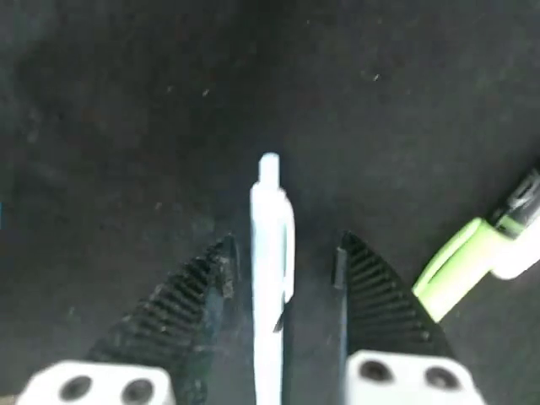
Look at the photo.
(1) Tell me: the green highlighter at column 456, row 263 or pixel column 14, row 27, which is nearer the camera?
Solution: Pixel column 14, row 27 sits closer.
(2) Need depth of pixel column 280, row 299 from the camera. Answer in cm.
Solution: The depth is 14.9 cm.
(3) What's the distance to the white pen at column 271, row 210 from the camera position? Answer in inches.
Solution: Roughly 5.2 in from the viewpoint.
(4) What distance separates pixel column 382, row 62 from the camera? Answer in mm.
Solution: It's 114 mm away.
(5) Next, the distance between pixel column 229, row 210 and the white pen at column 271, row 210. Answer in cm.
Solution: Just about 1.8 cm.
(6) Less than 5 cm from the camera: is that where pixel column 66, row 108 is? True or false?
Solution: False.
